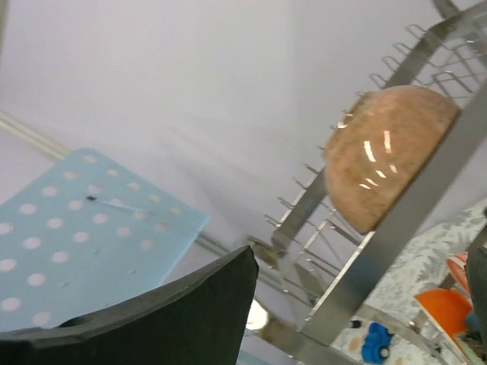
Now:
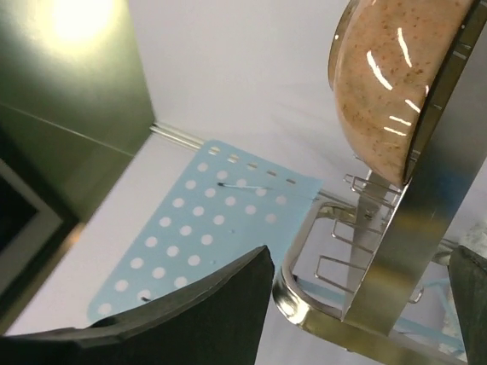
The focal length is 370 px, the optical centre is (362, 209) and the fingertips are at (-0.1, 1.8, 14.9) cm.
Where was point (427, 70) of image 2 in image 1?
[416, 163]
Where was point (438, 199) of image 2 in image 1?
[384, 246]
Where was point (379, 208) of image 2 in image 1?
[287, 249]
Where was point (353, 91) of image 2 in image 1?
[360, 162]
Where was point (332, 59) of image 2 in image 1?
[339, 135]
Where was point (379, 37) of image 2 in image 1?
[388, 135]
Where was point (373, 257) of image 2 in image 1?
[340, 278]
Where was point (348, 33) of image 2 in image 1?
[361, 124]
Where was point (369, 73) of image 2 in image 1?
[378, 155]
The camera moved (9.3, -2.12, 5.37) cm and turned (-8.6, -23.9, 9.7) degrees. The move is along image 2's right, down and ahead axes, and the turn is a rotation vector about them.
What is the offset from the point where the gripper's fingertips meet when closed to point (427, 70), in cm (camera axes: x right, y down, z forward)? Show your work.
Same point in image 1: (416, 163)
Lens distortion: small
Without the rotation = (416, 163) rotated by (8.6, 23.9, -9.7) degrees = (583, 66)
Disparity in x = 583 - 427 = 156 px
Pixels from centre = 583 - 362 = 221 px
Depth = (focal length × move right - pixels from centre × move ahead) / disparity = (370 × 9.3 - 221 × 5.37) / 156 = (3441 - 1186.77) / 156 = 2254.23 / 156 = 14.5 cm
Right of the camera = (x - centre x) × depth / focal length = (427 - 362) × 14.5 / 370 = 2.5 cm
Down from the camera = (y - centre y) × depth / focal length = (70 - 209) × 14.5 / 370 = -5.4 cm
Offset = (right, down, depth) - fingertips = (2.5, -5.4, 14.5) - (-0.1, 1.8, 14.9) = (2.6, -7.2, -0.4) cm
Would closing now pinch that exact spot? no
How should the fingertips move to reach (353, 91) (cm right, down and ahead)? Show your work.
Same point in image 1: (360, 162)
Lens distortion: small
Without the rotation = (360, 162) rotated by (8.6, 23.9, -9.7) degrees = (511, 84)
Disparity in x = 511 - 353 = 158 px
Pixels from centre = 511 - 362 = 149 px
Depth = (focal length × move right - pixels from centre × move ahead) / disparity = (370 × 9.3 - 149 × 5.37) / 158 = (3441 - 800.13) / 158 = 2640.87 / 158 = 16.7 cm
Right of the camera = (x - centre x) × depth / focal length = (353 - 362) × 16.7 / 370 = -0.4 cm
Down from the camera = (y - centre y) × depth / focal length = (91 - 209) × 16.7 / 370 = -5.3 cm
Offset = (right, down, depth) - fingertips = (-0.4, -5.3, 16.7) - (-0.1, 1.8, 14.9) = (-0.3, -7.1, 1.8) cm
Would closing now pinch that exact spot? no
